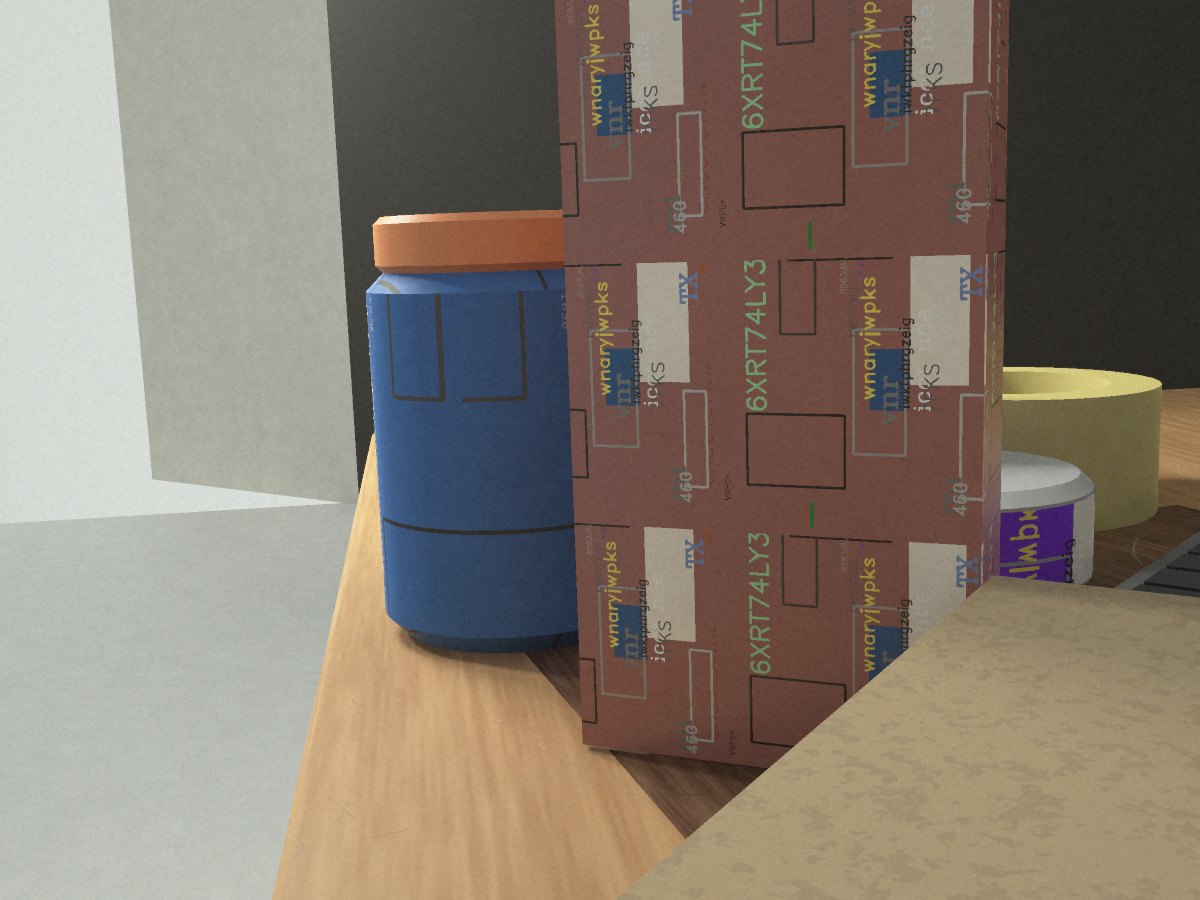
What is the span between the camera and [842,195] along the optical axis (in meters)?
0.239

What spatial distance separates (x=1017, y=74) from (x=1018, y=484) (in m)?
0.497

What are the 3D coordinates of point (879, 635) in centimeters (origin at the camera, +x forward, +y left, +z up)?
(25.0, -5.4, -3.6)

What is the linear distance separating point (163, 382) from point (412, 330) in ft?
17.122

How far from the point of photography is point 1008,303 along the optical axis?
80.8 centimetres

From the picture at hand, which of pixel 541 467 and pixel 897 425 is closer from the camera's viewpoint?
pixel 897 425

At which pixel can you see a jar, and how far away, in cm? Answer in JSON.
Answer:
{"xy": [474, 429], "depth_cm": 33.0}

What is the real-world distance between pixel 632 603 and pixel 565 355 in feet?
0.280

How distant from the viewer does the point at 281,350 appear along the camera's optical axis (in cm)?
482.4

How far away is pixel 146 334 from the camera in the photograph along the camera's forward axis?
17.275ft

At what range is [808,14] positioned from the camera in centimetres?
23.6

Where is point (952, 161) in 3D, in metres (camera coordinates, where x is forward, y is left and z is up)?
(0.231, -0.063, 0.052)

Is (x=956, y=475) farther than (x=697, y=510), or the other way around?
(x=697, y=510)

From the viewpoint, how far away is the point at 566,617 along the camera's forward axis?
342 mm

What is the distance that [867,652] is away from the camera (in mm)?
252

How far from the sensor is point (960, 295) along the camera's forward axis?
234 mm

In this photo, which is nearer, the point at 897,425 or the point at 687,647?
the point at 897,425

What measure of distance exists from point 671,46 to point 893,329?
0.069m
